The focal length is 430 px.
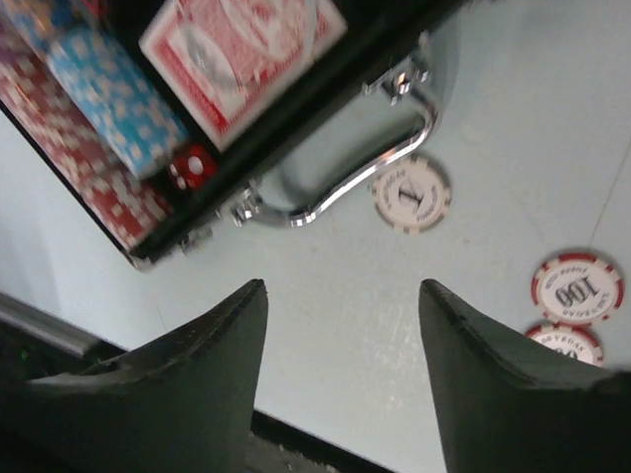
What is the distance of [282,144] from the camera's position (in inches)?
7.60

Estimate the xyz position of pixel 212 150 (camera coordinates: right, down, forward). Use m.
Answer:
(-0.053, -0.044, 0.224)

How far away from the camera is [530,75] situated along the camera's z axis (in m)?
0.17

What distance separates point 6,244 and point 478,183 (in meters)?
0.40

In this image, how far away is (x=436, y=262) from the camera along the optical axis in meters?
0.23

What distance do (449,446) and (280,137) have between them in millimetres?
140

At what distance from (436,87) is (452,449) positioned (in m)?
0.15

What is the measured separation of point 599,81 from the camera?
16.3cm

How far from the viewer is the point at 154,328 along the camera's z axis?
1.147ft

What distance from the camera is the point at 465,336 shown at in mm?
91

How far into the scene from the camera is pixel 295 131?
0.19m

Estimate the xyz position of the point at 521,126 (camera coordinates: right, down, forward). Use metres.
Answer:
(0.090, -0.048, 0.181)

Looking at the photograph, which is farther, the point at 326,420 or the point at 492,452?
the point at 326,420

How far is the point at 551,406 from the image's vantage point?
5.0 centimetres

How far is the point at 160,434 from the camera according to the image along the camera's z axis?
0.07 metres

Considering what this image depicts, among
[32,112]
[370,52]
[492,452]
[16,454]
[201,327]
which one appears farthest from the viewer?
[32,112]

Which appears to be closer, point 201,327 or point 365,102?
point 201,327

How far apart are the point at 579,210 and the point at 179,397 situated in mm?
185

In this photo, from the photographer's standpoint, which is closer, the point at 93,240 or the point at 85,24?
the point at 85,24

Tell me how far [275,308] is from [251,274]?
28 millimetres

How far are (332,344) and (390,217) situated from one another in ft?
0.33

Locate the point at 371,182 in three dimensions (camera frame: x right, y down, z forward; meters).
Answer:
(0.029, -0.028, 0.222)

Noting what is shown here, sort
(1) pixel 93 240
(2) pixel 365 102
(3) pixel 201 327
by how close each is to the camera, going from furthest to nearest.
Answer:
(1) pixel 93 240 > (2) pixel 365 102 > (3) pixel 201 327
